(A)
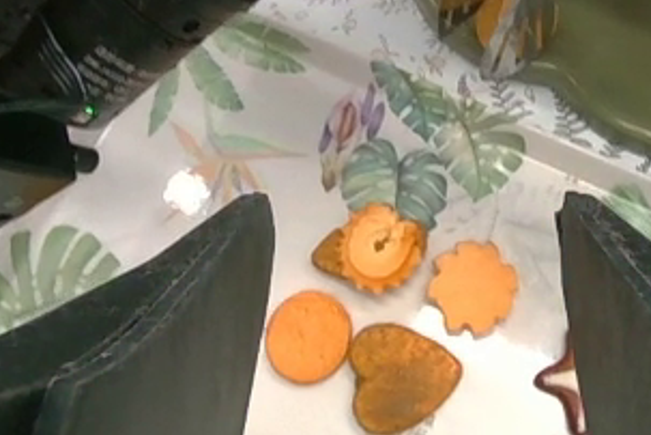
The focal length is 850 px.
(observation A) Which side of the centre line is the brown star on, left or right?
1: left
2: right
2
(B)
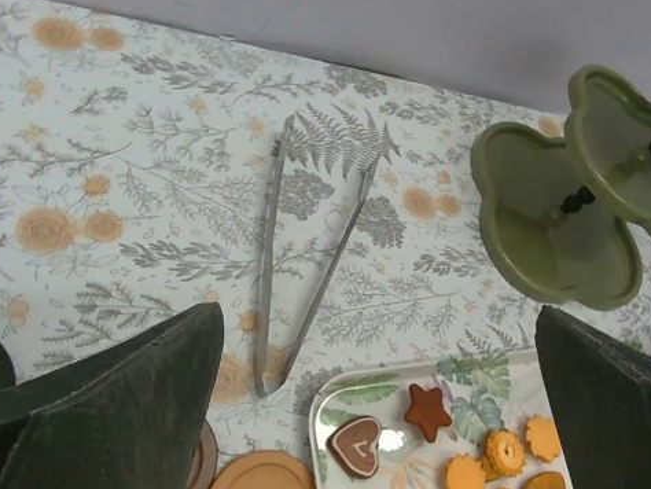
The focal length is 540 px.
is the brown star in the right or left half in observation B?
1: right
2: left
1
